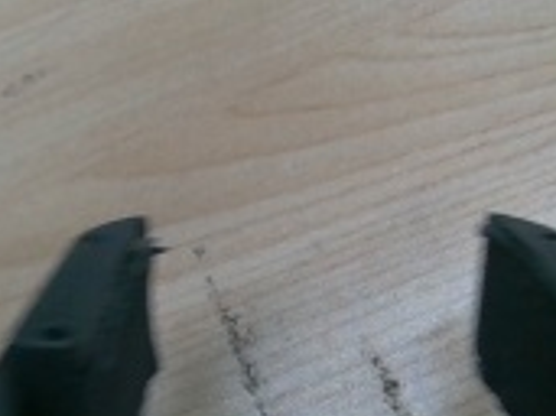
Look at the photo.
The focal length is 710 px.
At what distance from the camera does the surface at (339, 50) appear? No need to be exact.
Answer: Approx. 15 cm.
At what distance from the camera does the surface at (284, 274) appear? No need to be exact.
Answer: Approx. 13 cm.
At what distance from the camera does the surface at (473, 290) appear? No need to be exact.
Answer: Approx. 13 cm.
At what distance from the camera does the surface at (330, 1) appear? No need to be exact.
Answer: Approx. 16 cm.
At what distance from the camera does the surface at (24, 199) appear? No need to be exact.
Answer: Approx. 14 cm.
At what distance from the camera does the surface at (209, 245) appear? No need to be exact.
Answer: Approx. 13 cm.
